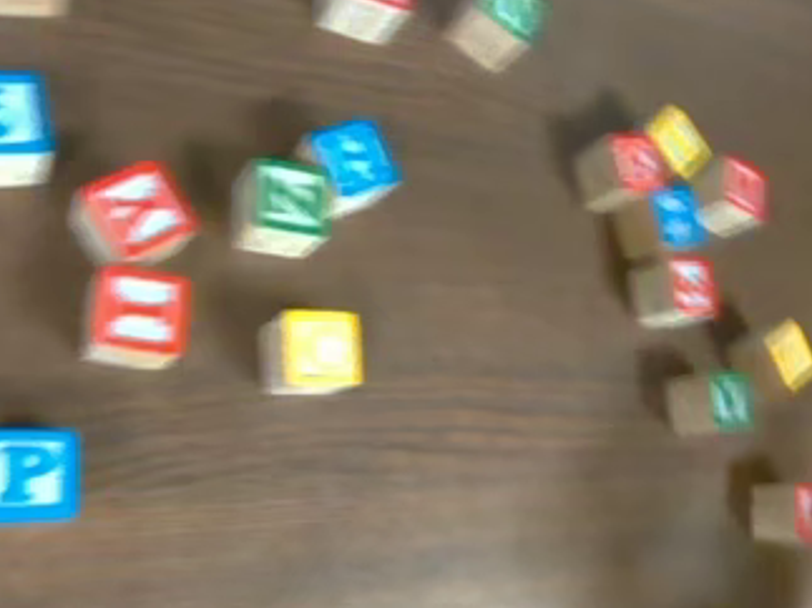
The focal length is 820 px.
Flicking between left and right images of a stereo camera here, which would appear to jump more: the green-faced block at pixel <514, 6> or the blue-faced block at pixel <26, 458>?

the blue-faced block

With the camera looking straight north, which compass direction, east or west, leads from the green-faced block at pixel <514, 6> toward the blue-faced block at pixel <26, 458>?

west

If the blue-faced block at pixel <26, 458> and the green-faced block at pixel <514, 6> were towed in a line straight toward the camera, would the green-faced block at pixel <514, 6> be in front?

no

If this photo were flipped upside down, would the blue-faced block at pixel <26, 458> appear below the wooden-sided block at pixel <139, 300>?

no

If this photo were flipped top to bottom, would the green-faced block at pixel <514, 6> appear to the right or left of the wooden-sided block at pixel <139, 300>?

right

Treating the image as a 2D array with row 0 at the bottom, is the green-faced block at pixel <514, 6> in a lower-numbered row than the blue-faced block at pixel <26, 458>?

no

